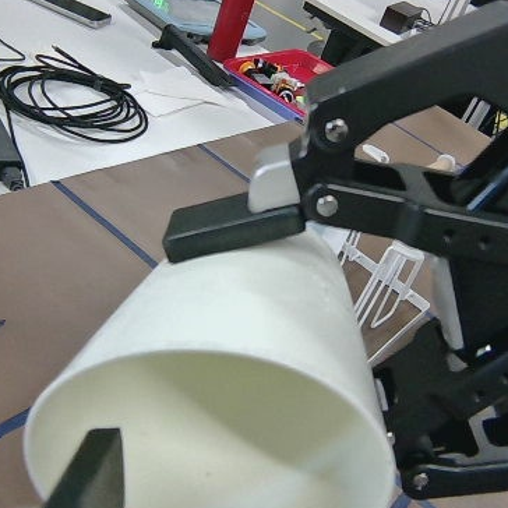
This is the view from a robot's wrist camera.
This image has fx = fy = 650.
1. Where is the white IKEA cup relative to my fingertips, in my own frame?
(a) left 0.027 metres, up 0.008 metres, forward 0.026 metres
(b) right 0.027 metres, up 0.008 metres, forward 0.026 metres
(a)
